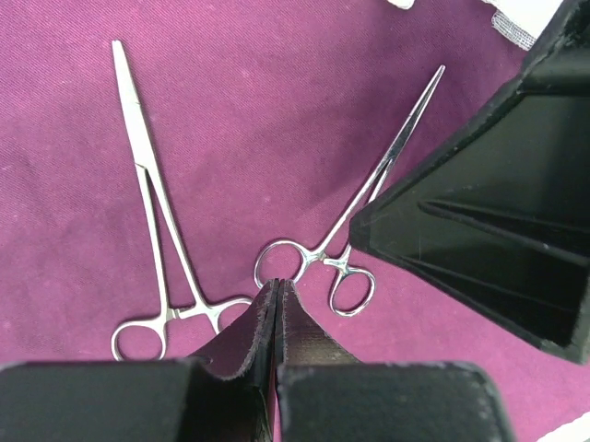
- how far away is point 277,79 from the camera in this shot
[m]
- Approximately 0.139 meters.
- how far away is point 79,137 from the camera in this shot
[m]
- Approximately 0.129 meters.
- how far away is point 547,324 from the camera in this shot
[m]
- Approximately 0.088 meters.
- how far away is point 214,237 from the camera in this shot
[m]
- Approximately 0.156 meters.
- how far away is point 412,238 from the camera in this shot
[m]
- Approximately 0.119 meters.
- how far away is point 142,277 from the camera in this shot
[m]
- Approximately 0.154 meters.
